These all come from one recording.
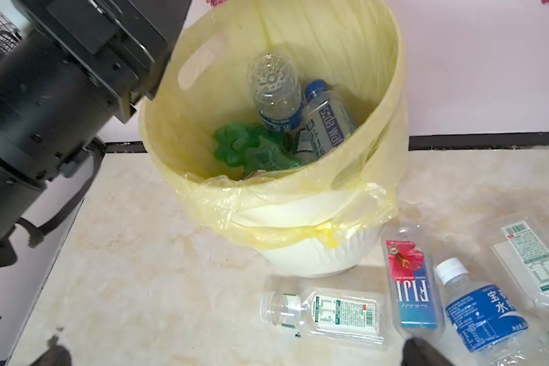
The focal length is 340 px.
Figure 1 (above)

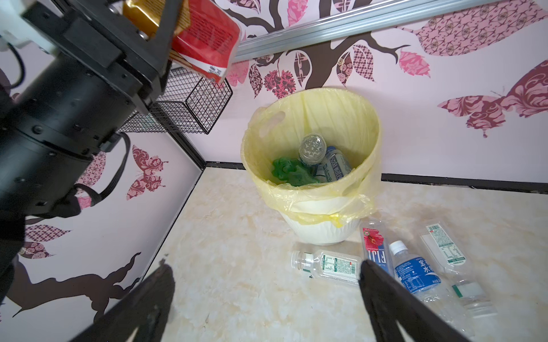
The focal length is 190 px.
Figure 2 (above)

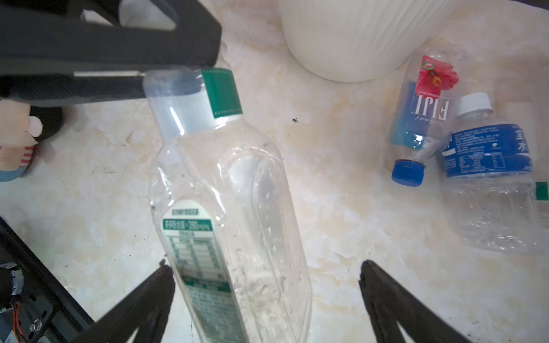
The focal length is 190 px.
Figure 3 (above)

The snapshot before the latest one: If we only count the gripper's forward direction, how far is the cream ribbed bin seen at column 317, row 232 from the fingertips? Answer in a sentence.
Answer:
The cream ribbed bin seen at column 317, row 232 is 264 mm ahead.
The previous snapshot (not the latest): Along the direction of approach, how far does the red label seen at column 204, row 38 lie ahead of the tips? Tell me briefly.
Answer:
Close to 143 mm.
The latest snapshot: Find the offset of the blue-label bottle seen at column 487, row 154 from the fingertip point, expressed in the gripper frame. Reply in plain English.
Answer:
Should be 228 mm to the right, 6 mm up and 116 mm forward.
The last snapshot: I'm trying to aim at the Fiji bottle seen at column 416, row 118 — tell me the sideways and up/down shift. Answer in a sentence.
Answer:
Go 174 mm to the right and 31 mm up.
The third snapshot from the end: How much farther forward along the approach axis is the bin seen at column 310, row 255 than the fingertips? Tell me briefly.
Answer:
Estimated 258 mm.
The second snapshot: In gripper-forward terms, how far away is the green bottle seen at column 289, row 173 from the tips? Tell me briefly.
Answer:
Approx. 368 mm.
